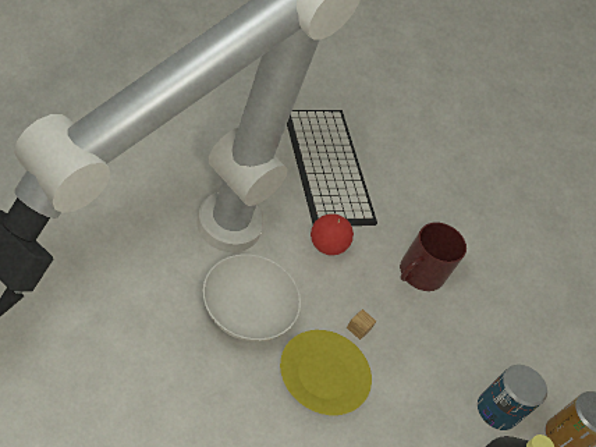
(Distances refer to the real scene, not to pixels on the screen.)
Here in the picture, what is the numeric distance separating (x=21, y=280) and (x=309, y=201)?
0.694 meters

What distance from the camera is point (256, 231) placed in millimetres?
1568

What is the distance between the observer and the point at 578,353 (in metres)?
1.633

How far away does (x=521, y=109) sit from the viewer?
78.99 inches

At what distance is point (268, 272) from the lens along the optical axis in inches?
59.87

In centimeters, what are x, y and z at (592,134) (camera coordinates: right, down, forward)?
(65.9, -20.2, 201.1)

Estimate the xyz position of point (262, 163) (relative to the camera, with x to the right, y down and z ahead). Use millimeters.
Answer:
(-60, -101, 1409)

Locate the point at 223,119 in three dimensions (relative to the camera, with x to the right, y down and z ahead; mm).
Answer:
(-158, -221, 1765)

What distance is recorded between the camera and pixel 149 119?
112.9 centimetres

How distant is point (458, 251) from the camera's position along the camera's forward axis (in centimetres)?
161.0

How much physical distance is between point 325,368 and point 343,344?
0.185 ft

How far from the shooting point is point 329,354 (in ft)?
4.885

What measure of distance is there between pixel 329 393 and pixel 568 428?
15.34 inches

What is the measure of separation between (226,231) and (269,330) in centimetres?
20.6

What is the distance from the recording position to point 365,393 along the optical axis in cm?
144.8

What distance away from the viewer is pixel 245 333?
4.812 ft
